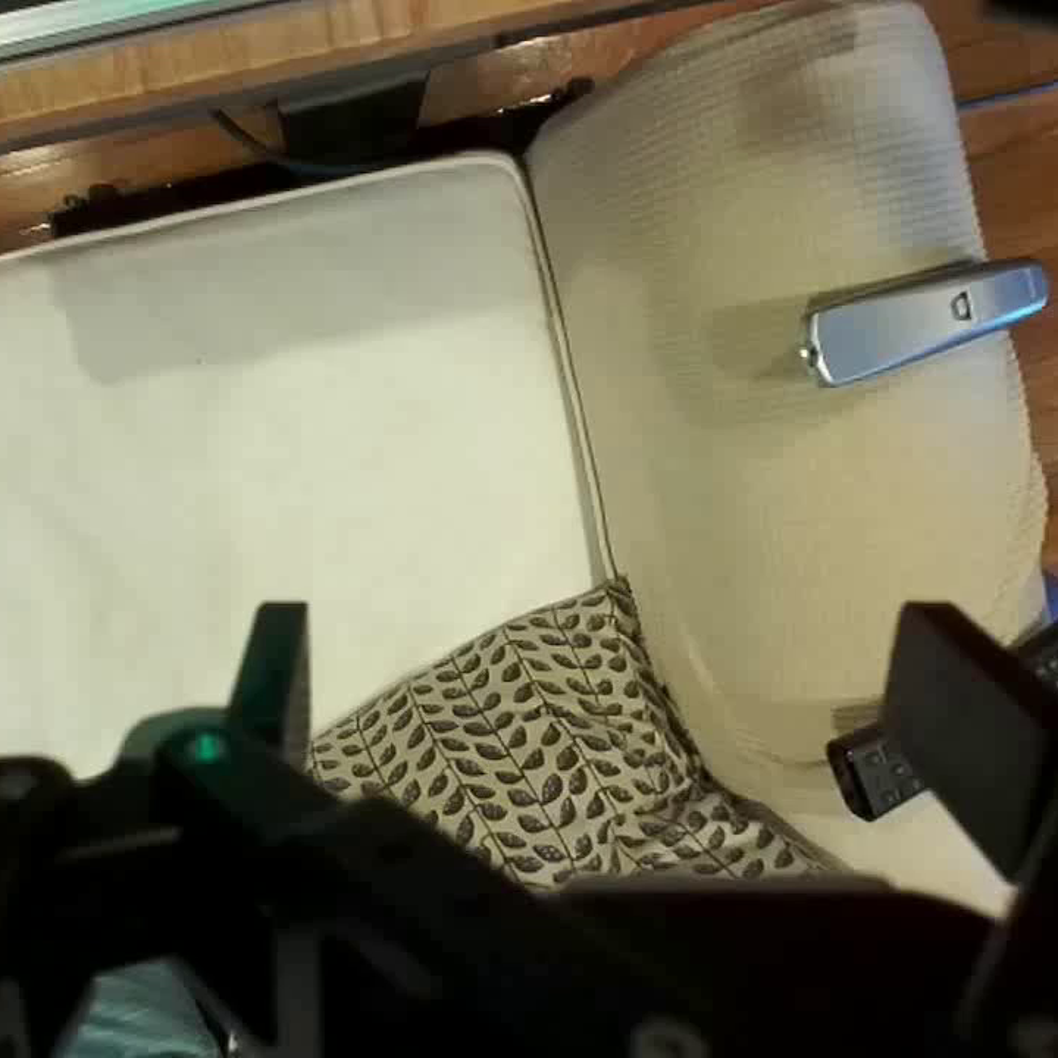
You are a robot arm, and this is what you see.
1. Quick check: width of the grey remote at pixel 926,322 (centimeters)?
4.9 cm
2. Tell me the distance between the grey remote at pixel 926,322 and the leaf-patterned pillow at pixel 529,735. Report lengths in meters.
0.365 m
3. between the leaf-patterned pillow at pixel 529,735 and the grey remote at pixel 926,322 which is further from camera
the leaf-patterned pillow
